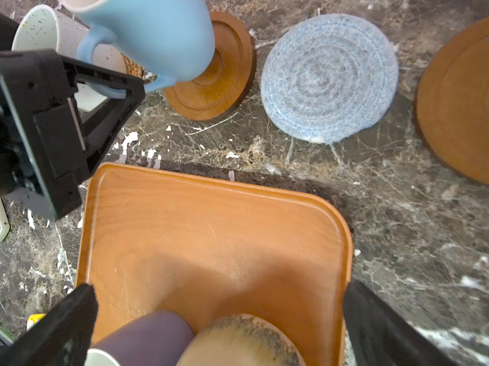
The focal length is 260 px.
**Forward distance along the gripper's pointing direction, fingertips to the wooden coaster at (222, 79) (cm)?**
20.4

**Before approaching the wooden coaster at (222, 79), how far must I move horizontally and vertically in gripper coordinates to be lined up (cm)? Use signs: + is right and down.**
0.4, -3.0

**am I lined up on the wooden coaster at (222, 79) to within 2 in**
yep

